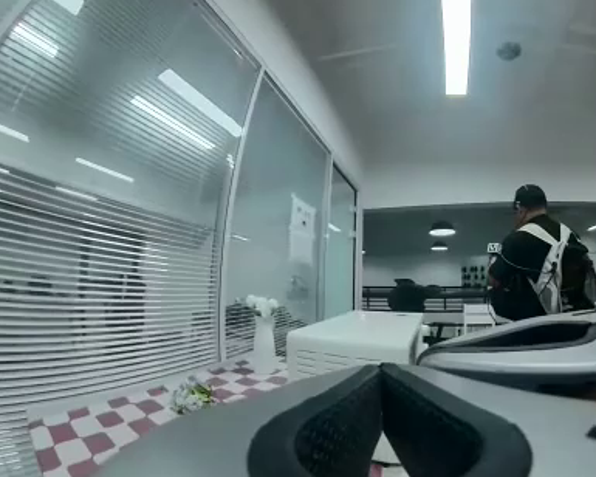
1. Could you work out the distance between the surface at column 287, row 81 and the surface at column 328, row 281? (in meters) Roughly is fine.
It comes to 1.64 meters.
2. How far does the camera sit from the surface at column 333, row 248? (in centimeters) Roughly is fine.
222 centimeters from the camera.
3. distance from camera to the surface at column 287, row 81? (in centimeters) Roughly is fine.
About 154 centimeters.
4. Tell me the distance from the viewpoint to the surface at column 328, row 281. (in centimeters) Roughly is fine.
About 210 centimeters from the camera.
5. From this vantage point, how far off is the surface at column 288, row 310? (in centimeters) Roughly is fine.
The surface at column 288, row 310 sits about 154 centimeters away.
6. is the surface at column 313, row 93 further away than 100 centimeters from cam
yes
